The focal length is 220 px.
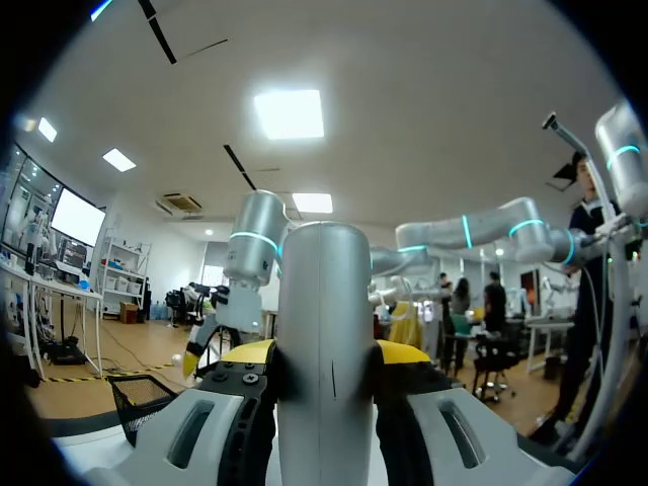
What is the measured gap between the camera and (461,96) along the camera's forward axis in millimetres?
1241

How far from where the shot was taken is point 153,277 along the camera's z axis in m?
3.722

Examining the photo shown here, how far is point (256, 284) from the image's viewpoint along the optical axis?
368 mm

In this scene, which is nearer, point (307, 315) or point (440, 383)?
point (440, 383)

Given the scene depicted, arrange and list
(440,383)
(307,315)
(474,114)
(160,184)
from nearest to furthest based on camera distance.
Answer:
1. (440,383)
2. (307,315)
3. (474,114)
4. (160,184)

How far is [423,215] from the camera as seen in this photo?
350.8cm

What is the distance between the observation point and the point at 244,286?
0.354 m

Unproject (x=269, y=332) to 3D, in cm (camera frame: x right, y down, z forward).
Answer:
(-129.0, 177.6, 430.2)

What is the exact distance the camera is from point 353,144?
2129 millimetres

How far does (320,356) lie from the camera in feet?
0.269

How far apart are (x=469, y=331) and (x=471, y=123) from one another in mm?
2209

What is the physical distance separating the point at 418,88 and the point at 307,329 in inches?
79.01

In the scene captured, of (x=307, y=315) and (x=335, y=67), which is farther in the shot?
(x=335, y=67)

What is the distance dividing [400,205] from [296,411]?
3.520 meters

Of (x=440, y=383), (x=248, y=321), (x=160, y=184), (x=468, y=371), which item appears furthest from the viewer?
(x=160, y=184)

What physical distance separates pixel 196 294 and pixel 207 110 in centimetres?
454.0

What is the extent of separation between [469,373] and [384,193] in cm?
283.9

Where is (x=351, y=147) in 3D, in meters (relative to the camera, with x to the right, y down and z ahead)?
(0.250, -1.149, 2.175)

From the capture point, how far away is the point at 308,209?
3704mm

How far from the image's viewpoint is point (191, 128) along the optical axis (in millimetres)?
1742

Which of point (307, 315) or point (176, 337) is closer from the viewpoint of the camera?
point (307, 315)

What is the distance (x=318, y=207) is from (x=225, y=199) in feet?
5.527

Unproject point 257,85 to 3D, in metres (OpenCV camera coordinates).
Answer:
(-0.620, -1.435, 1.372)
